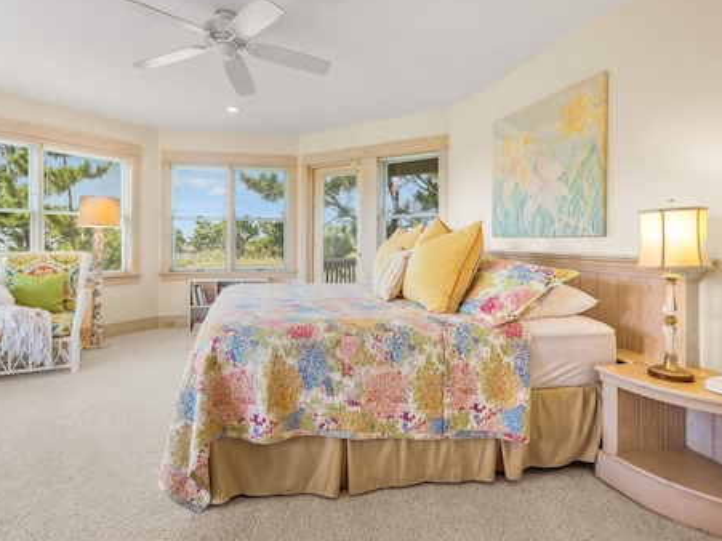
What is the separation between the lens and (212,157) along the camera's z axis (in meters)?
5.03

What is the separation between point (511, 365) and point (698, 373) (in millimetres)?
786

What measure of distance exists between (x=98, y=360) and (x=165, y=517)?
2623 millimetres

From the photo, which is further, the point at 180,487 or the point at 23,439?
the point at 23,439

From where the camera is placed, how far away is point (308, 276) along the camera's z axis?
17.6 feet

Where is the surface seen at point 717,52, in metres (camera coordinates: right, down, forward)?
(1.58, -0.98, 1.96)

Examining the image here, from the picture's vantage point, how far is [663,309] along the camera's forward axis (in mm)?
1981

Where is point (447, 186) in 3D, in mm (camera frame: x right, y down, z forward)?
(892, -903, 4434)

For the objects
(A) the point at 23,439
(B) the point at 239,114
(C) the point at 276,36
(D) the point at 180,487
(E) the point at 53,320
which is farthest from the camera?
(B) the point at 239,114

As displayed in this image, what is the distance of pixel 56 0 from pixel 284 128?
292 cm

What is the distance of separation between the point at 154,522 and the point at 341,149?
4.29 metres

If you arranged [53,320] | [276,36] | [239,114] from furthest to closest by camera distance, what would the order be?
1. [239,114]
2. [53,320]
3. [276,36]

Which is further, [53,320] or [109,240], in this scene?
[109,240]

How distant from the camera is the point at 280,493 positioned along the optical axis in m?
1.75

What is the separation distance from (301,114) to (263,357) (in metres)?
3.44

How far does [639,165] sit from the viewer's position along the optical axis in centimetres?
233

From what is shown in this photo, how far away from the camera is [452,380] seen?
74.0 inches

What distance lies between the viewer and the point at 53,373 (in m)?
3.22

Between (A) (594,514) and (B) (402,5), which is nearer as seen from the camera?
(A) (594,514)

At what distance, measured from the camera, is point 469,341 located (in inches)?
74.8

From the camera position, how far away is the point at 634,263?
2324 mm

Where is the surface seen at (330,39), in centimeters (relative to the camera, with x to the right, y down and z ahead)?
(-22, -159, 275)

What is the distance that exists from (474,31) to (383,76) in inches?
35.9
